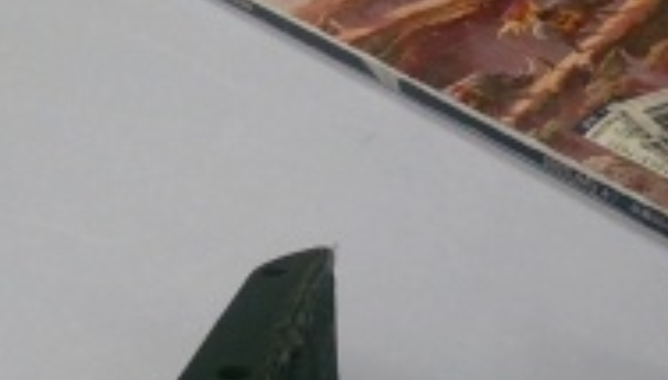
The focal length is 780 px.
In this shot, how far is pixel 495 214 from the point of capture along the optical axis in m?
0.17

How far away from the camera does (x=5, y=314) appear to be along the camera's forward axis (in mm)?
171

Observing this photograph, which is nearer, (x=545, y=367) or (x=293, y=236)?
(x=545, y=367)

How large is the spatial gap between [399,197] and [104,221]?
6.9 cm

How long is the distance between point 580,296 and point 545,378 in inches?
0.88

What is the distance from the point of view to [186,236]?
18.2 cm

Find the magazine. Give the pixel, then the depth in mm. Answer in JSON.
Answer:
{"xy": [620, 19], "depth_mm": 218}

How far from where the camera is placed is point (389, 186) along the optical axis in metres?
0.19

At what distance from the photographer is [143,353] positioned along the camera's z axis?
6.24 inches

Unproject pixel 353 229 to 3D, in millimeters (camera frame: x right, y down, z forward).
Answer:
(5, 9, 178)

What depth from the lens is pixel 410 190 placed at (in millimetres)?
185

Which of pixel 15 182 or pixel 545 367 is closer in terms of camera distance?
pixel 545 367

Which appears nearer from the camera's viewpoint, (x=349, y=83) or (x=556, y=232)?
(x=556, y=232)

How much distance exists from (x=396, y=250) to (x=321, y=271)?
73mm

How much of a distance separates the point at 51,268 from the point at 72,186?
1.10 inches

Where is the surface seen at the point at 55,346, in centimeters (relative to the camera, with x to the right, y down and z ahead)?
(-5.6, 3.2, 16.3)

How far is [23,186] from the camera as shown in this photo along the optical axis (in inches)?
8.01

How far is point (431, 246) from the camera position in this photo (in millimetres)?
170
